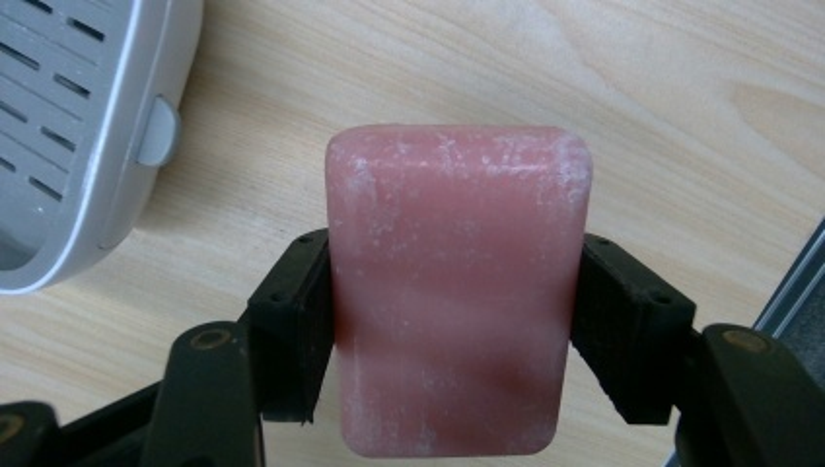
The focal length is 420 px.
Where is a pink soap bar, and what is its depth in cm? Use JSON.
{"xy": [456, 199], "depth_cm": 7.8}
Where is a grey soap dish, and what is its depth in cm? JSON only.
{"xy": [59, 216], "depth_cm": 11.0}
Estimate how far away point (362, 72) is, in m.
0.154
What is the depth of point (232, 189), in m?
0.165
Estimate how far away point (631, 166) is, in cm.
16.1
